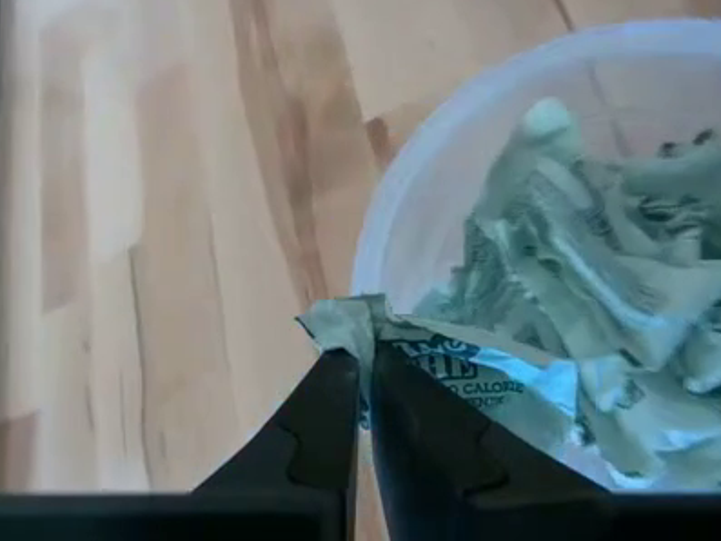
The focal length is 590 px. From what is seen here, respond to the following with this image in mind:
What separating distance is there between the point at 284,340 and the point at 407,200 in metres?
0.122

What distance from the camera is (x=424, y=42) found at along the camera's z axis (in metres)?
0.250

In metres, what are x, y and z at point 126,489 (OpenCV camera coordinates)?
(-0.110, 0.103, 0.267)

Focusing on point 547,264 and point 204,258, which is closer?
point 547,264

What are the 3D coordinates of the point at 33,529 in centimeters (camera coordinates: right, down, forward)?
(-2.0, 1.6, 3.3)

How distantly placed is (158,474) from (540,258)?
0.209m

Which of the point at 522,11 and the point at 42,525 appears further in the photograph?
the point at 522,11

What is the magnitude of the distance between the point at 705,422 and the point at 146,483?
0.751ft

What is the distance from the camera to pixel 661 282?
115mm

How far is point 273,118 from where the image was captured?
0.915ft

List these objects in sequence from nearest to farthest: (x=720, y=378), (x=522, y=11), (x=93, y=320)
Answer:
(x=720, y=378)
(x=522, y=11)
(x=93, y=320)

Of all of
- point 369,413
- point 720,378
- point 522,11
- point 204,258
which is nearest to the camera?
point 369,413

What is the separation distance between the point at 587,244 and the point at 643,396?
3.3 cm

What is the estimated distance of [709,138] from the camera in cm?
12.2

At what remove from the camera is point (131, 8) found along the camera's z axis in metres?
0.354

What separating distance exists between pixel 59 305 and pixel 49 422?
6.4 centimetres

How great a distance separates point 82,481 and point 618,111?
28.1cm

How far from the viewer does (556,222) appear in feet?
0.401

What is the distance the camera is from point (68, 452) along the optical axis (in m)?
0.290

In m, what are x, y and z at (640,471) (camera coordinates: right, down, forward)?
(0.056, 0.040, 0.123)

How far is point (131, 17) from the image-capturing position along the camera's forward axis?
352 millimetres

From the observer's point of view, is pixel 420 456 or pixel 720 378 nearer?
pixel 420 456

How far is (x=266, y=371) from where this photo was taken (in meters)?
0.247
